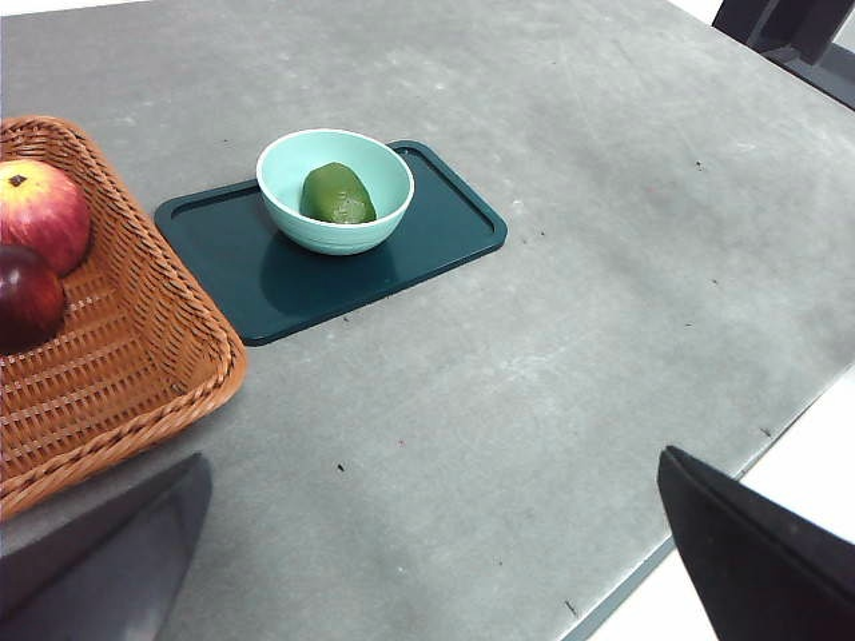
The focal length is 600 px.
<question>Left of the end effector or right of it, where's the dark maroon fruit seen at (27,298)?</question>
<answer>left</answer>
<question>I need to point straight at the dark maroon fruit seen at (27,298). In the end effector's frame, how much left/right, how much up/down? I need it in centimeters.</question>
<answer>24.1 left; 4.1 down</answer>
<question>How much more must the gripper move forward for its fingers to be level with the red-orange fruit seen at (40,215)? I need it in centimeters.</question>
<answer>27.5</answer>
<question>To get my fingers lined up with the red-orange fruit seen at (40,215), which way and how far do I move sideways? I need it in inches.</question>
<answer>9.8 left</answer>
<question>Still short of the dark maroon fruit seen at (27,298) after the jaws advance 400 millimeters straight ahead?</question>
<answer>no</answer>
